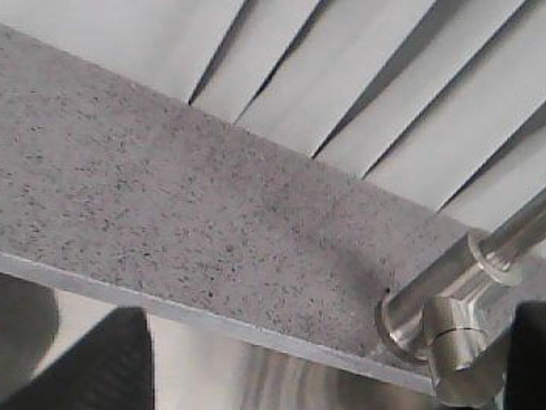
How far apart, point to point, are the tap at pixel <453, 327> and pixel <161, 170>? [cm] No need to be exact. Leave out the unit.
21
How far apart, point to point, are pixel <277, 104> and pixel <500, 325>? [cm] No need to be exact. Leave out the unit.
24
Where along the depth axis is the tap at pixel <453, 327>, counting from the camera? [cm] No need to be exact. Leave out the unit.
46
Check whether the distance from the camera to pixel <500, 325> exceeds 27 cm.
Yep.
Tell me the distance from the camera to pixel <277, 104>. [cm] No need to be exact. Leave out the unit.
57
